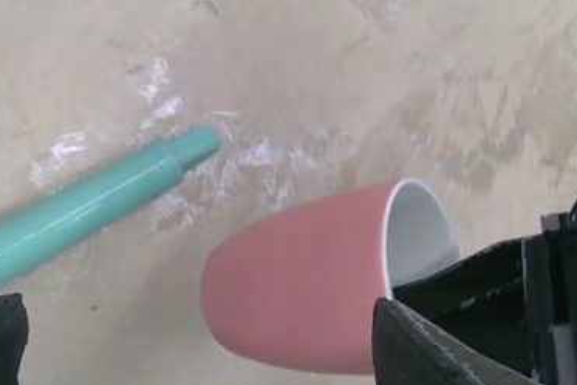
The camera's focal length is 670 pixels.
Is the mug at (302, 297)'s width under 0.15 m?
Yes.
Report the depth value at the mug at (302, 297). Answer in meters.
About 0.277 m.
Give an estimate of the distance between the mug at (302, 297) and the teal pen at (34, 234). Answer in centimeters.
18.4 cm
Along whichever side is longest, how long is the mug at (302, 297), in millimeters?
I'd guess 122 mm.
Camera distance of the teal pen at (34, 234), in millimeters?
The teal pen at (34, 234) sits about 389 mm away.
